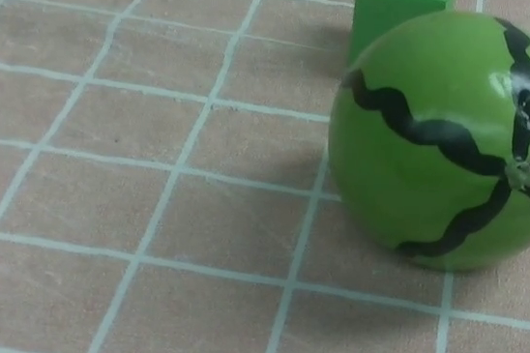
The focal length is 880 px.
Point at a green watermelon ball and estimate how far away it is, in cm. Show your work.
Pixel: (456, 119)
Endpoints: (386, 246), (527, 35)
Span in pixels = √((527 − 386)² + (246 − 35)²) = 254 px
Actual span ≈ 7.3 cm
Depth = focal length × actual span / span in pixels = 880 × 7.3 / 254 = 25.3 cm
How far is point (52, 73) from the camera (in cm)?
34.1
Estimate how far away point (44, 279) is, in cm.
26.8
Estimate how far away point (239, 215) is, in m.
0.29
